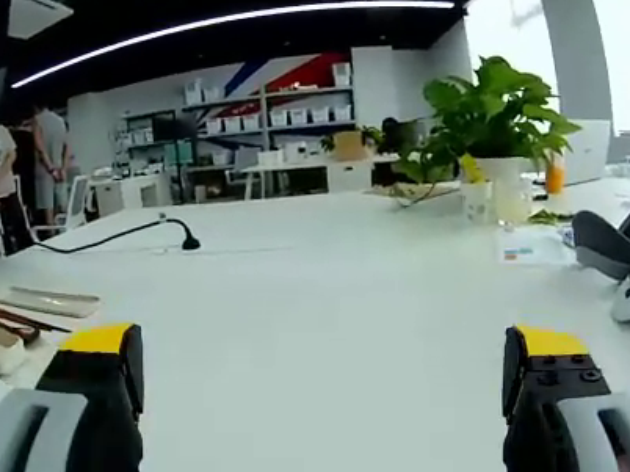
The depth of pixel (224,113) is 485.0 cm.
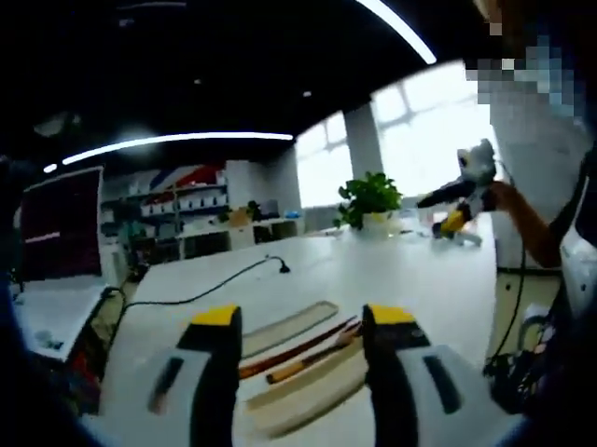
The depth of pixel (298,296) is 43.4 cm.
